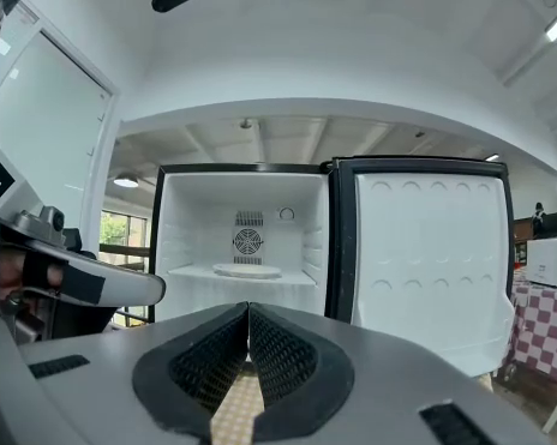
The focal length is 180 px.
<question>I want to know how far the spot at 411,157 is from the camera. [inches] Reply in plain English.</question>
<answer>12 inches, roughly.</answer>
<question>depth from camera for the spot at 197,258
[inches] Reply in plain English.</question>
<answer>The camera is 22 inches from the spot at 197,258.</answer>
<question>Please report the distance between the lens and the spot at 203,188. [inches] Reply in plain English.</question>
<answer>Roughly 18 inches from the viewpoint.</answer>
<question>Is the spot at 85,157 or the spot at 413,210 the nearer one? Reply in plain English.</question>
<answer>The closer one is the spot at 413,210.</answer>
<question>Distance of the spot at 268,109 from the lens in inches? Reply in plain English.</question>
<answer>Approximately 52 inches.</answer>
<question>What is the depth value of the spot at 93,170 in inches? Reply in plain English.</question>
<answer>I'd estimate 38 inches.</answer>
